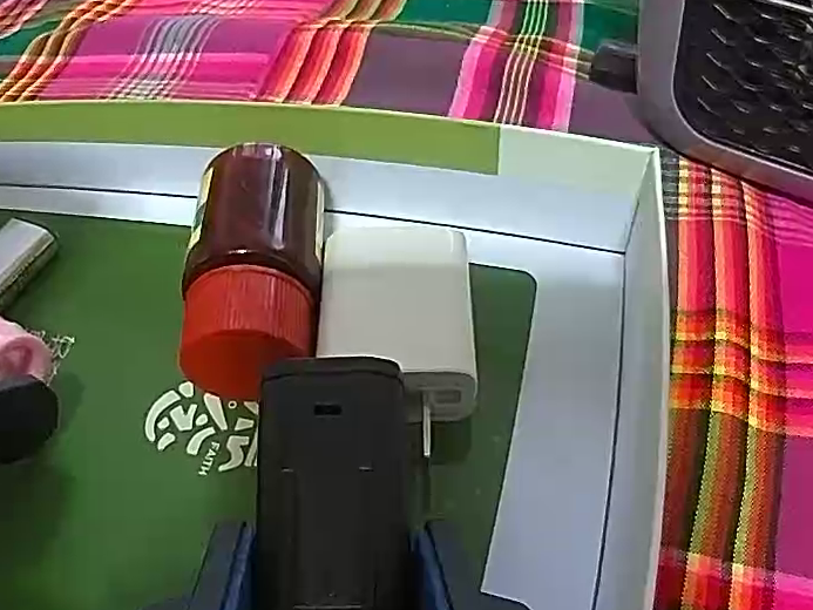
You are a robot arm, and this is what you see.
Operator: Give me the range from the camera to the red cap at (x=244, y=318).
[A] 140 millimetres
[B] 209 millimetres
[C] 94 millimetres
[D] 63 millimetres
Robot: A
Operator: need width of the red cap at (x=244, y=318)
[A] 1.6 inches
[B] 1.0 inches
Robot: B
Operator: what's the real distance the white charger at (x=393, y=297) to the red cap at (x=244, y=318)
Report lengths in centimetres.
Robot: 3.2 centimetres.
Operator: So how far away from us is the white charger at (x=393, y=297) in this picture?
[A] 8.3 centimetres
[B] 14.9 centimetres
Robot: B
